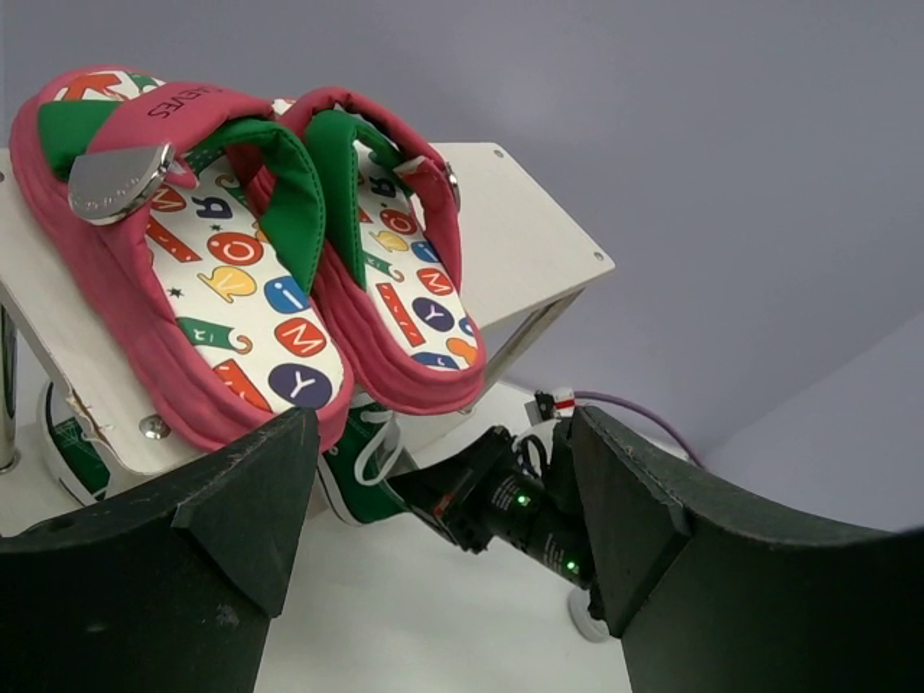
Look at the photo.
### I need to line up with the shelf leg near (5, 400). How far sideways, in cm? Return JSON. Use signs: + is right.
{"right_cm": -30.7}

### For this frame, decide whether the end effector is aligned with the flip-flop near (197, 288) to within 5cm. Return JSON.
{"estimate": false}

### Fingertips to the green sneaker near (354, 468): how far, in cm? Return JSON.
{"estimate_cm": 34.9}

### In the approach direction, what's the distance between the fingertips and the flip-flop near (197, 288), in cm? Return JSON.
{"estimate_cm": 9.0}

